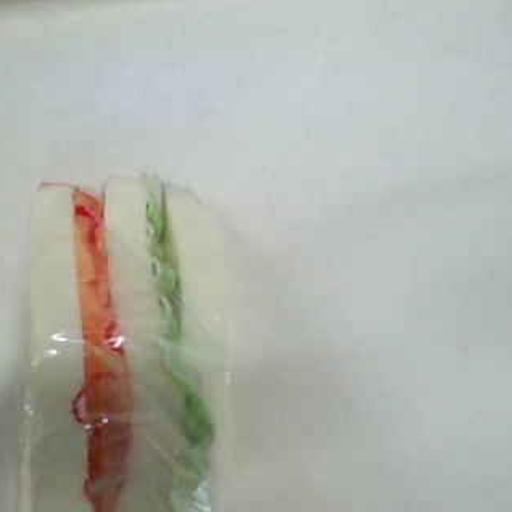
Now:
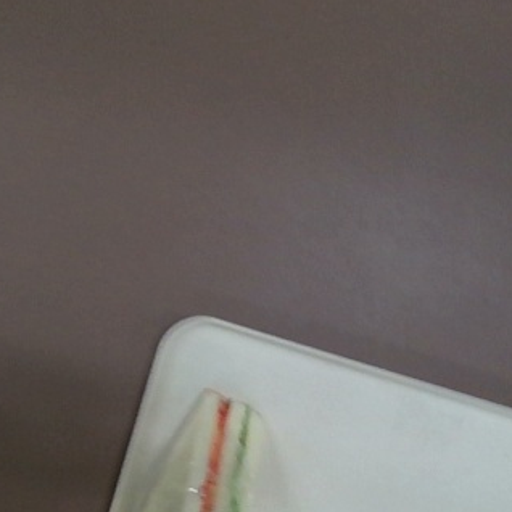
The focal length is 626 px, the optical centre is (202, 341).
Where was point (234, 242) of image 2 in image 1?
out of view
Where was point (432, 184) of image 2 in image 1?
out of view
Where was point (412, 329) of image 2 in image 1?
out of view
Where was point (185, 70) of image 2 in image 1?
out of view
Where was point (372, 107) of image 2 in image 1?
out of view
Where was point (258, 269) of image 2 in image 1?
out of view
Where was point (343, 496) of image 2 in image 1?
[445, 283]
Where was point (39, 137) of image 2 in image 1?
out of view
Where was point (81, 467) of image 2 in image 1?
out of view
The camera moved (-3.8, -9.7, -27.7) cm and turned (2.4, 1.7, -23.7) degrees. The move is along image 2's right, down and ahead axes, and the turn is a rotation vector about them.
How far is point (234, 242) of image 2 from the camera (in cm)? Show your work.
Match in image 1: out of view, so can't triangulate
Depth ≈ 46.1 cm
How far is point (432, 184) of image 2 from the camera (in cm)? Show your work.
Match in image 1: out of view, so can't triangulate
Depth ≈ 45.2 cm
